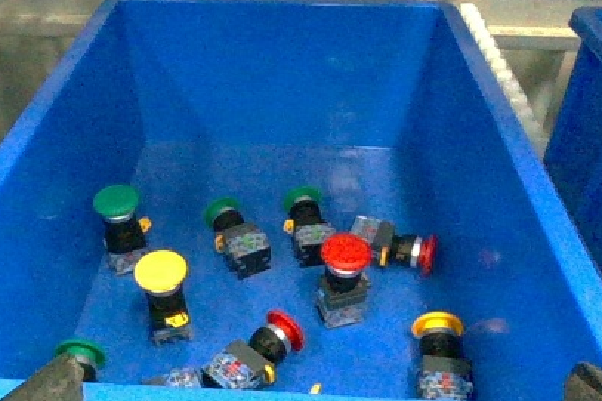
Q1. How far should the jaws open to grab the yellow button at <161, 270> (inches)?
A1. about 1.6 inches

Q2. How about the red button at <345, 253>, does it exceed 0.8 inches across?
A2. yes

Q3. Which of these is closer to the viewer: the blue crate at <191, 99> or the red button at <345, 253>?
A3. the red button

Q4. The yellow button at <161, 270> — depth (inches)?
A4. about 18.0 inches

